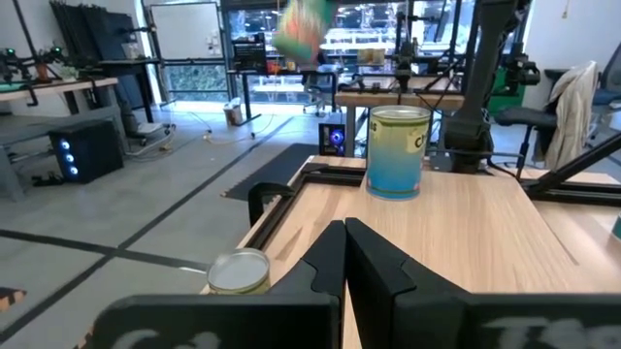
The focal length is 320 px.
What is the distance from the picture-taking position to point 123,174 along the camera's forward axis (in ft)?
9.923

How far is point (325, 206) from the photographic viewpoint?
0.660m

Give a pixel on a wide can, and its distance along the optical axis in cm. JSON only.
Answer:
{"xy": [398, 150], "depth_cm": 34.4}

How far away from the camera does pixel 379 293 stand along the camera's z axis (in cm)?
6.7

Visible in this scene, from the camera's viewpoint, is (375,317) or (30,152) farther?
(30,152)

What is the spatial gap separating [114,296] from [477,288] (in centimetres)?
181.8

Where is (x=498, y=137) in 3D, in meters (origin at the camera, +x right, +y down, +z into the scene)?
(1.969, -0.430, 3.327)

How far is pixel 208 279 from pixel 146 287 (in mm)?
1563

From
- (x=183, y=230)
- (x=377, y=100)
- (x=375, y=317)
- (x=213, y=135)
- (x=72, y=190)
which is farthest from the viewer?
(x=213, y=135)

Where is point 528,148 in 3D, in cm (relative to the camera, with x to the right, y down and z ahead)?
(168.9, -22.5, 245.0)

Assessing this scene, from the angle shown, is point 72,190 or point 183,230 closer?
point 183,230

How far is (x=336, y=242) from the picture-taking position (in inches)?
3.35

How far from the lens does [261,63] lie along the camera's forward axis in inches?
161.63

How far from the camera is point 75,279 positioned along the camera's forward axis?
1.687 meters

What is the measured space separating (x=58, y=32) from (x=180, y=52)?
5.309 feet

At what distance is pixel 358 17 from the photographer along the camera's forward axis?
13.379 feet

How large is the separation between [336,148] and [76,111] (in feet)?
8.943

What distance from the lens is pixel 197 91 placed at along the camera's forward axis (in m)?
5.110
